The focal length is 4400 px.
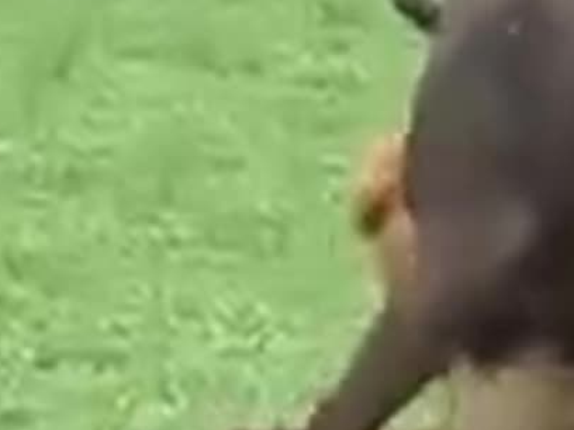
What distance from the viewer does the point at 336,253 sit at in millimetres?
10161

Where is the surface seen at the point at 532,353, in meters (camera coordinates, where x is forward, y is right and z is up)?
(6.17, 0.34, -0.19)

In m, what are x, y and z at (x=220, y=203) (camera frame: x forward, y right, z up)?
(10.72, -0.16, 0.03)

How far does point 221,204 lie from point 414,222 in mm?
4476

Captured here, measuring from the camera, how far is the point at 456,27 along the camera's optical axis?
6160 mm

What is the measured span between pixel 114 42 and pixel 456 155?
24.8 ft

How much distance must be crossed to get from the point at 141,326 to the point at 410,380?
3.09m

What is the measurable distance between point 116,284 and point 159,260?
362mm

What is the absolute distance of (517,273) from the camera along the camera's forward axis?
6.06 meters

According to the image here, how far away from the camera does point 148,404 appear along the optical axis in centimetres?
842

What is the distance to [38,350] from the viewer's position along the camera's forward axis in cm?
889

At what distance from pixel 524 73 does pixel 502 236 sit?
0.23 meters

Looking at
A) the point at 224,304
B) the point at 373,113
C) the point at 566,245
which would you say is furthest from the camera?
the point at 373,113

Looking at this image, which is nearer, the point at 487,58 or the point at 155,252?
the point at 487,58

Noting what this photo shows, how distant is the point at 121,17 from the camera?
1418cm

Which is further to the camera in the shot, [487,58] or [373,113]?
[373,113]

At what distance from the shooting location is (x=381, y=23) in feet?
46.7

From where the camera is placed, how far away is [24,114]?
12.1 meters

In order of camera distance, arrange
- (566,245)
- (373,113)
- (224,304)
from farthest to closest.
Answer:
(373,113) > (224,304) > (566,245)

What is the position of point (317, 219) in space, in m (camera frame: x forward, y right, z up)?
(10.57, 0.07, -0.01)

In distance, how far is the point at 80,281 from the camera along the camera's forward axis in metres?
9.64

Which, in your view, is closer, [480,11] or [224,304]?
[480,11]

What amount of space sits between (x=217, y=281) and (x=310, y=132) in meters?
2.26
